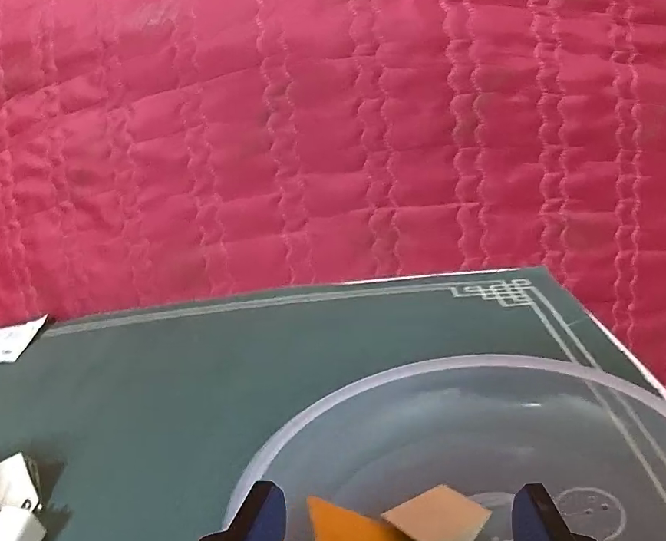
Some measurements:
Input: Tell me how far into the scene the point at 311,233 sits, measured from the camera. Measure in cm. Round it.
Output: That's 54 cm.
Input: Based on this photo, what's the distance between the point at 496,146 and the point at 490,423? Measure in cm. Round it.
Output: Approximately 35 cm.
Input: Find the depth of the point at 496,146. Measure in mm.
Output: Approximately 494 mm.
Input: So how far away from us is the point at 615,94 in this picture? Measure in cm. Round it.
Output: It's about 46 cm away.
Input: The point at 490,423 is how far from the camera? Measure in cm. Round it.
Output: Depth: 24 cm.
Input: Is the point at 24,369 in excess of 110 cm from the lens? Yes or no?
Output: No.
